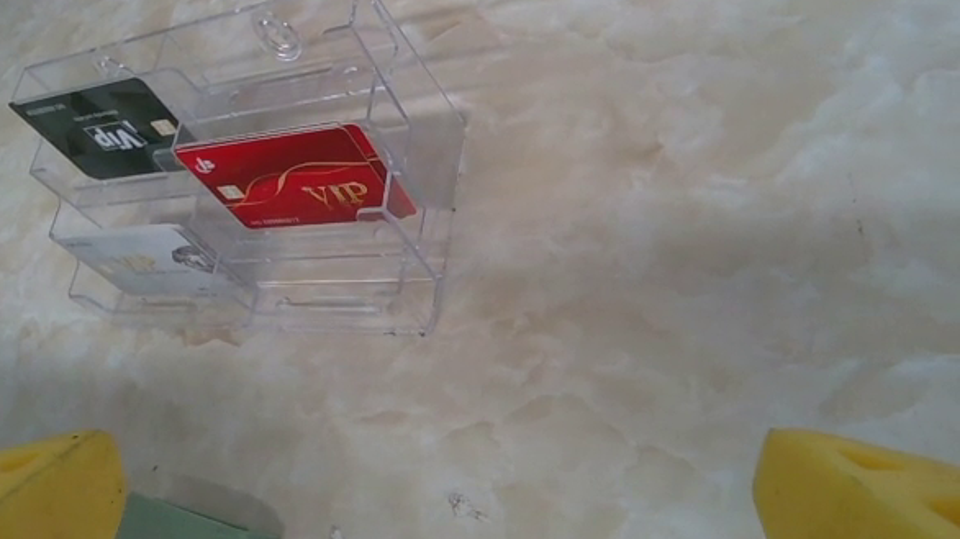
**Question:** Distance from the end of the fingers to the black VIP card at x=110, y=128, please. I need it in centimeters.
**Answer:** 26.4 centimetres

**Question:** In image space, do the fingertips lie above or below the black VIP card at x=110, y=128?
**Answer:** below

